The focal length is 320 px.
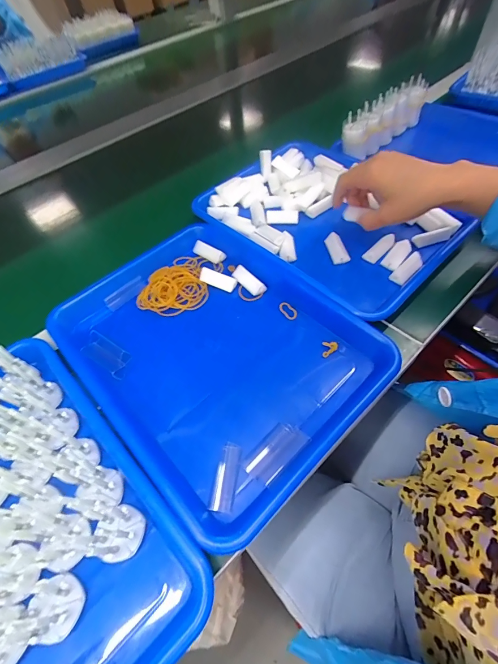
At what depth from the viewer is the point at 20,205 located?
168.1 centimetres

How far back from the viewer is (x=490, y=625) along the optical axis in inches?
6.91

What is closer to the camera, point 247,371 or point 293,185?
point 247,371

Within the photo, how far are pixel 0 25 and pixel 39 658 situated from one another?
5.952 feet

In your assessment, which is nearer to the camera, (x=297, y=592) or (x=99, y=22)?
(x=297, y=592)

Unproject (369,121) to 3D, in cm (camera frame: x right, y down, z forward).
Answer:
(19.2, -33.7, 51.9)

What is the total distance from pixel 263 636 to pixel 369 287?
0.878 m

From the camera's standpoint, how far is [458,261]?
399 mm

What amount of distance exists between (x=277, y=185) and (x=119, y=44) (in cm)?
122.9

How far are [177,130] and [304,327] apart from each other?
1483 mm

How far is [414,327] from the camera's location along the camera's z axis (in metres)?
0.466

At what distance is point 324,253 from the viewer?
435 mm

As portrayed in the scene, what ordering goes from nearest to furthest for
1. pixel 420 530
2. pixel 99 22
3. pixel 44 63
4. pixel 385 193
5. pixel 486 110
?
1. pixel 420 530
2. pixel 385 193
3. pixel 486 110
4. pixel 44 63
5. pixel 99 22

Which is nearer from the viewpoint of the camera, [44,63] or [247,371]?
[247,371]

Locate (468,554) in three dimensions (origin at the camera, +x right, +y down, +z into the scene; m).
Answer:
(0.148, 0.150, 0.219)

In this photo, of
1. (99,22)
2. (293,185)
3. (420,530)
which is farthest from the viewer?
(99,22)

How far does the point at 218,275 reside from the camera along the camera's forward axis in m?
0.413

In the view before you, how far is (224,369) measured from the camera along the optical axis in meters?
0.379

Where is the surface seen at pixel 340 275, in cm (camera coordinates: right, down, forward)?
(11.7, -7.3, 41.7)

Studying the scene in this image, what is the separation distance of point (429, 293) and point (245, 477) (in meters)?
0.332

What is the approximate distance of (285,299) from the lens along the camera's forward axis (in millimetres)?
387

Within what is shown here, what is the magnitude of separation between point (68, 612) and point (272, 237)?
0.420 meters

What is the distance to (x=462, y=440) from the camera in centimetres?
26.8
